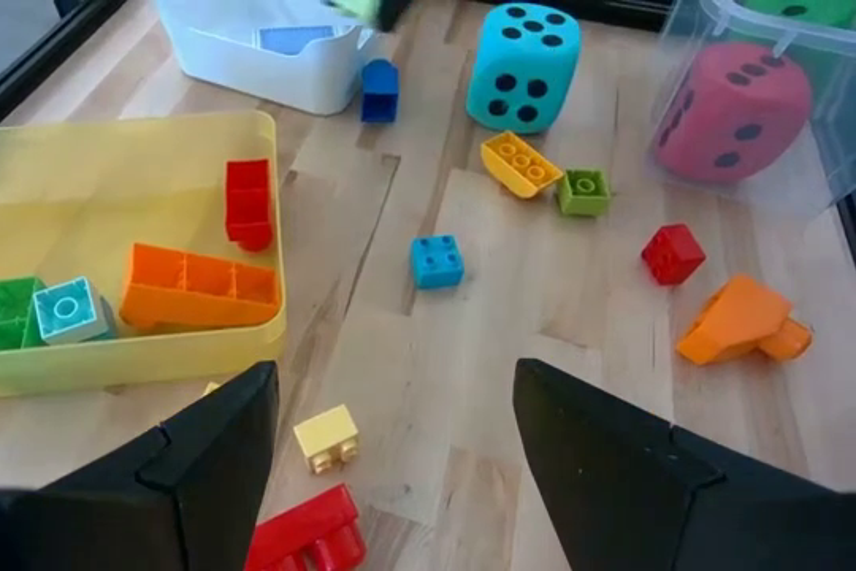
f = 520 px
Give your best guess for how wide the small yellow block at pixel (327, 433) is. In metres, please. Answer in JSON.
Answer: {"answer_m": 0.031}
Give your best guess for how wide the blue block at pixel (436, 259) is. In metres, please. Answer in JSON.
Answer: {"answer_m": 0.035}
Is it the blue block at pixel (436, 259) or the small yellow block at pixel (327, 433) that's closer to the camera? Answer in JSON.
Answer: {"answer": "small yellow block"}
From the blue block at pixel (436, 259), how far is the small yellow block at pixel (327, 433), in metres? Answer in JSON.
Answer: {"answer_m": 0.149}
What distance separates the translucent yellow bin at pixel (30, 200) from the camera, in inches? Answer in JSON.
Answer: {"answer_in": 16.3}
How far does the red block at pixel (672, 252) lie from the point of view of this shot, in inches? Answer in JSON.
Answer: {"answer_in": 14.2}
